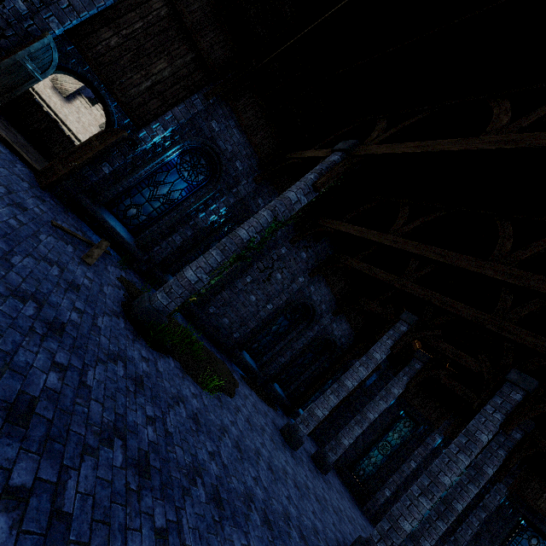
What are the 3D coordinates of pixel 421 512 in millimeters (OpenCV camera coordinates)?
(4049, 6509, 7426)

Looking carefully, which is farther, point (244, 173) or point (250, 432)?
point (244, 173)

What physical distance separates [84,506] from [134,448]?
39.8 inches

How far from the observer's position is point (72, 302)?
449 centimetres

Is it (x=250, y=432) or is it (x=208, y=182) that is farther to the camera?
(x=208, y=182)

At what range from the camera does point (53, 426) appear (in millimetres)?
2598

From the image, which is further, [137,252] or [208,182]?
[208,182]

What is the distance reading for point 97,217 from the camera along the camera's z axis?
26.5ft

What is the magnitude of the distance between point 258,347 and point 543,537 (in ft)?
45.5

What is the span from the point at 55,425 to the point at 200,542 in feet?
6.94

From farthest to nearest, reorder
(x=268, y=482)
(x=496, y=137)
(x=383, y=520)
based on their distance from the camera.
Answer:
1. (x=383, y=520)
2. (x=268, y=482)
3. (x=496, y=137)

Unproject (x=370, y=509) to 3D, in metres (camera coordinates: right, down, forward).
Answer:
(4.96, 12.01, 13.85)

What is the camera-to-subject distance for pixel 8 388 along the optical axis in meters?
2.48

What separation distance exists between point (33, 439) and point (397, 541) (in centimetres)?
928

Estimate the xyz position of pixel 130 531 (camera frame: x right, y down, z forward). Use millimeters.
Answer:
(-1307, 2367, 2496)

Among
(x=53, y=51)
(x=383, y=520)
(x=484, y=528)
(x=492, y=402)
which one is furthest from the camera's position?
(x=484, y=528)

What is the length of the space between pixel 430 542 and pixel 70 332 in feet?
40.8

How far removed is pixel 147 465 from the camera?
3.28m

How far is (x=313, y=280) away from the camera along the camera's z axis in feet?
43.1

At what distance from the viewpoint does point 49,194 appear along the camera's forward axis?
7426 millimetres

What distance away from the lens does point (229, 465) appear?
508 cm

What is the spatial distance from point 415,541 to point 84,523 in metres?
11.6

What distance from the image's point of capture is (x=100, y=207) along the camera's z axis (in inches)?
329
